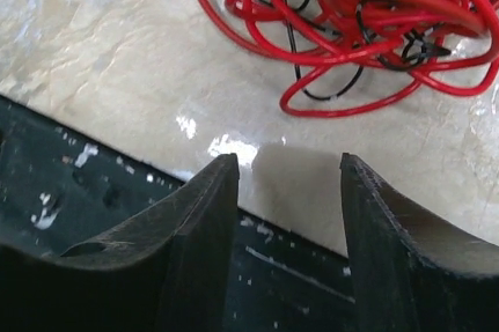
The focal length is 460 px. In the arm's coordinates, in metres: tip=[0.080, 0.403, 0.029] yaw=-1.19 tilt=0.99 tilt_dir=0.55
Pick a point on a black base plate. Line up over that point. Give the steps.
Black base plate: at (17, 162)
Where the gripper would land: (298, 164)
Gap right in the picture: about -0.115 m
Gap up in the picture: about 0.000 m
Picture right, in the arm's axes = (cos(yaw), sin(yaw)) = (cos(-1.19), sin(-1.19)) = (0.372, -0.928)
Picture up, in the arm's axes = (-sin(yaw), cos(yaw)) = (0.928, 0.372)
Move = gap right * picture right + gap up * picture up = -0.115 * (0.372, -0.928) + 0.000 * (0.928, 0.372) = (-0.043, 0.107) m
Target = tip + move = (0.080, 0.403) + (-0.043, 0.107) = (0.037, 0.510) m
Distance to move = sqrt((-0.043)^2 + 0.107^2) = 0.115 m
Lined up already (within 0.02 m)? 0.115 >= 0.02, so no
